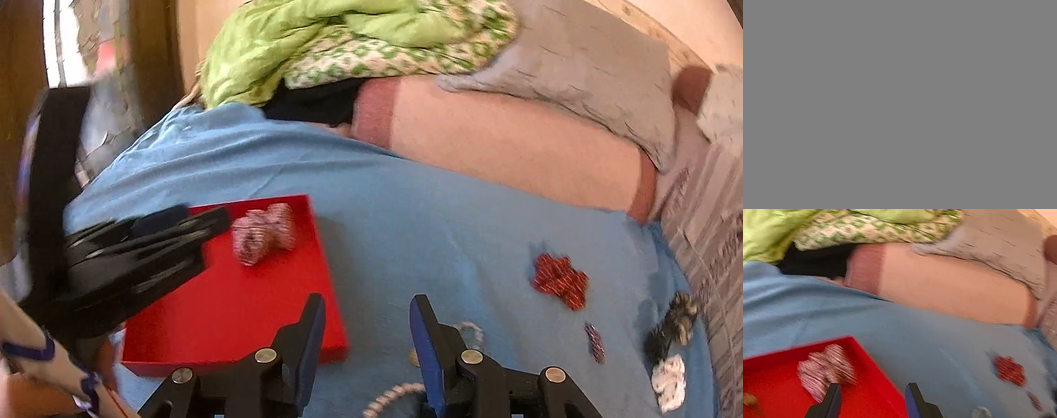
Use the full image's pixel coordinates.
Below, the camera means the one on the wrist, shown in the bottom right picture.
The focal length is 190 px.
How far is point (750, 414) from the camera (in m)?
0.202
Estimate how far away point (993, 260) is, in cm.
54.1
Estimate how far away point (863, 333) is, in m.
0.411
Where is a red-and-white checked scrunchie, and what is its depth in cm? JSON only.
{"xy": [826, 374], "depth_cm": 25.5}
